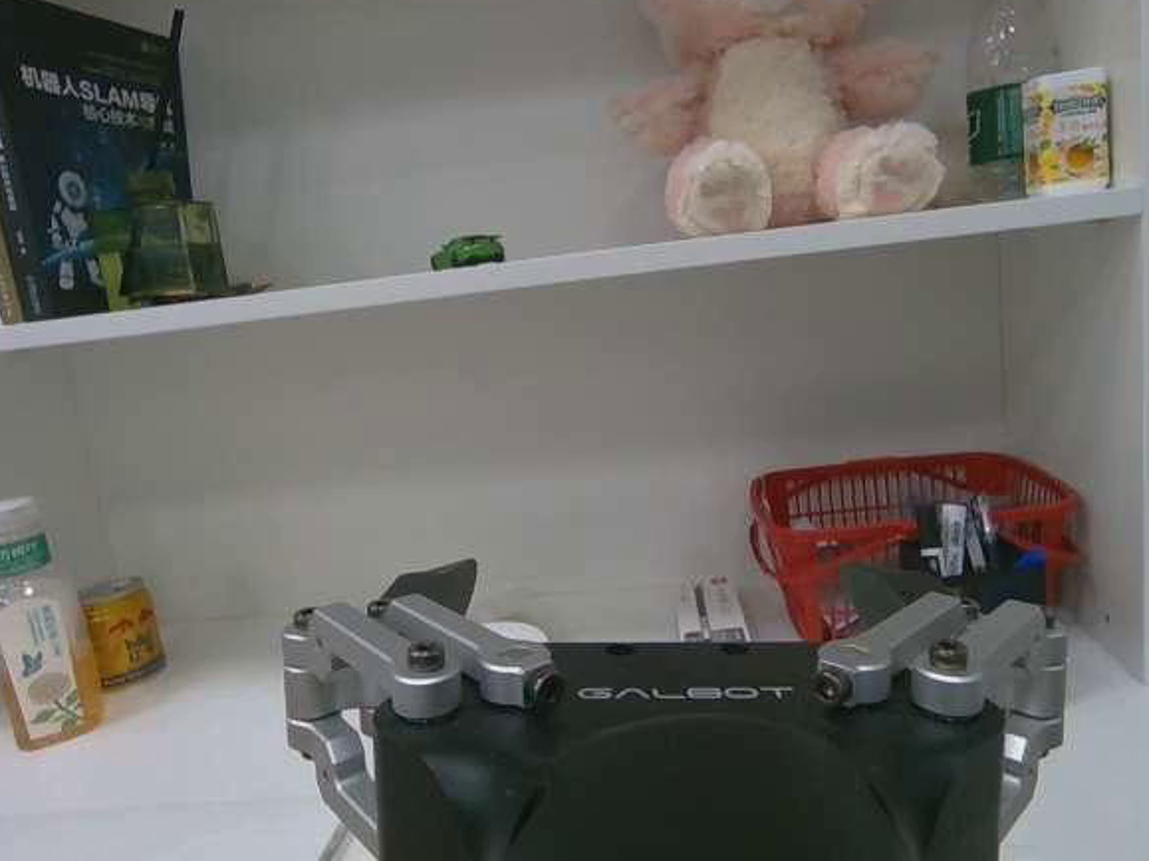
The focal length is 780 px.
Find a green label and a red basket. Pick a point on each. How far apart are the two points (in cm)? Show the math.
Green label: pixel (995, 108), depth: about 57.5 cm
Red basket: pixel (858, 504), depth: about 76.9 cm
Gap in the image plane: about 32.5 cm
Depth gap = 76.9 - 57.5 = 19.4 cm
Straight-line distance = sqrt(gap in the image plane^2 + depth gap^2) = sqrt(32.5^2 + 19.4^2) = 37.8 cm
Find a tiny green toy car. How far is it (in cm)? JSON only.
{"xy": [469, 250], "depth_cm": 57.7}
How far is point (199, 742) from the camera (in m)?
0.624
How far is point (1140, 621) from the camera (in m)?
0.542
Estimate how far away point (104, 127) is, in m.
0.685
